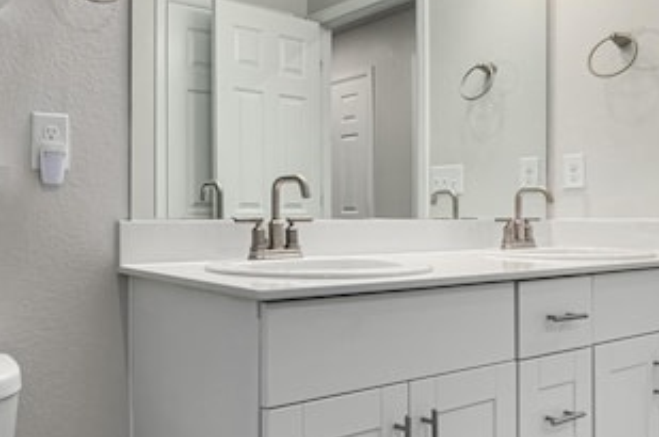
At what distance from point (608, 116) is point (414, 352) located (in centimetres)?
147

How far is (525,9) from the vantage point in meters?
2.55

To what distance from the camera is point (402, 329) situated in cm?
134

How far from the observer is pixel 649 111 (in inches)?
94.0

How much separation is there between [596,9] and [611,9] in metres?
0.05

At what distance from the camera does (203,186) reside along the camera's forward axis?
1656mm

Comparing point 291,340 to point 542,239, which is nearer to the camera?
point 291,340

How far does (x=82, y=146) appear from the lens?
4.69ft

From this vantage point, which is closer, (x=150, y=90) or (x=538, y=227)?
(x=150, y=90)

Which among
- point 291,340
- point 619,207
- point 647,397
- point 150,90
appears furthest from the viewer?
point 619,207

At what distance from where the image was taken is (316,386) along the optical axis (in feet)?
3.98

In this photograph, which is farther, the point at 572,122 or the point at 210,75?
the point at 572,122

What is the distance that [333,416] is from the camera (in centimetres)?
124

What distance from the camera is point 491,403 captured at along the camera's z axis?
4.96 ft

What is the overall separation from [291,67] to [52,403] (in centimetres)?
104

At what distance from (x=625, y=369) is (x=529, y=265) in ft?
1.27

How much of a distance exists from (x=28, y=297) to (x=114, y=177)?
12.3 inches

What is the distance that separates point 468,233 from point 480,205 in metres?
0.13

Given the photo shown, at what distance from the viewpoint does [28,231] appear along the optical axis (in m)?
1.36

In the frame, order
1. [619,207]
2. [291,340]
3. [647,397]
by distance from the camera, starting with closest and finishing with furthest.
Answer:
[291,340], [647,397], [619,207]

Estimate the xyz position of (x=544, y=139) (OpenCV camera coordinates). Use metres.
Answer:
(0.75, -0.29, 2.62)

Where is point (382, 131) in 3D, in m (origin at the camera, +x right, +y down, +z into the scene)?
(0.15, -0.26, 2.10)

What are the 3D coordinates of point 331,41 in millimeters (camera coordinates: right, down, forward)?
(0, -495, 1947)
